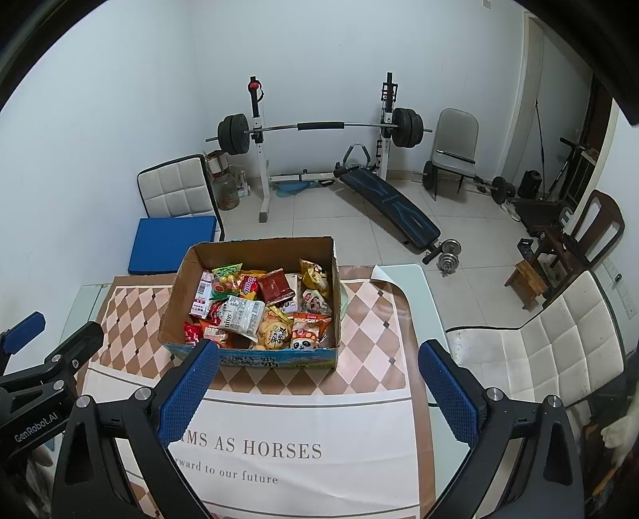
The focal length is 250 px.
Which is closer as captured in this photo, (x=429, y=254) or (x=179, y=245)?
(x=179, y=245)

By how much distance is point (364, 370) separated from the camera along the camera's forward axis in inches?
18.06

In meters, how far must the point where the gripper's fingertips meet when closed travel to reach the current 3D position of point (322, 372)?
0.369

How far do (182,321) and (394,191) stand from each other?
177.5 centimetres

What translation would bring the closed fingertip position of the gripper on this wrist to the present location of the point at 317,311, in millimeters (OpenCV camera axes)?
(-9, 51, 382)

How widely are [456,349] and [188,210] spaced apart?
137.2 cm

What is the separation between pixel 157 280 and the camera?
0.637 meters

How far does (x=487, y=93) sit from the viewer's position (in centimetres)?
137.8

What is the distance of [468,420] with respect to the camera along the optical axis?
6.6 centimetres

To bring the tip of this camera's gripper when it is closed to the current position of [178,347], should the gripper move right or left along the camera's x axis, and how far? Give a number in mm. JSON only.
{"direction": "left", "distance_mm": 265}

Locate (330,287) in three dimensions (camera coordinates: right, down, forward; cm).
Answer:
(2.3, 4.0, 56.3)

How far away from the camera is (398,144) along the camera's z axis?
162.0 cm

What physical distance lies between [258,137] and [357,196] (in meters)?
0.993

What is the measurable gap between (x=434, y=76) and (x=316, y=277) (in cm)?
202.4

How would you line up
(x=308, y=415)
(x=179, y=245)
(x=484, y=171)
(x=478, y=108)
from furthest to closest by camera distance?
1. (x=484, y=171)
2. (x=478, y=108)
3. (x=179, y=245)
4. (x=308, y=415)

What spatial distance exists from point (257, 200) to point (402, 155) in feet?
4.667

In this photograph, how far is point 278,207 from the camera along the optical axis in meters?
2.055

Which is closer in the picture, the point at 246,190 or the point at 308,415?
the point at 308,415

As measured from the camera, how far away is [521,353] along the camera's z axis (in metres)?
0.706

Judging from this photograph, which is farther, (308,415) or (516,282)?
(516,282)

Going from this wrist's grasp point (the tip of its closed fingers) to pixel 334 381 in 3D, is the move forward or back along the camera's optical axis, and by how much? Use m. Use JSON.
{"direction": "forward", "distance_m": 0.317}

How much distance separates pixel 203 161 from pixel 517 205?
106.65 inches

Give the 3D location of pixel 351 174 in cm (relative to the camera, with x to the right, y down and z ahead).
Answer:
(25.6, -79.8, 194.4)

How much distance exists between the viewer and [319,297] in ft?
1.707

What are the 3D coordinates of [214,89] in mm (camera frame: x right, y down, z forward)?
(-862, -1469, 1467)

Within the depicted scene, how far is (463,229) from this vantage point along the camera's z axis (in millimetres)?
1791

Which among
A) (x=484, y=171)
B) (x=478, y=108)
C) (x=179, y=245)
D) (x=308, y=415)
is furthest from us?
(x=484, y=171)
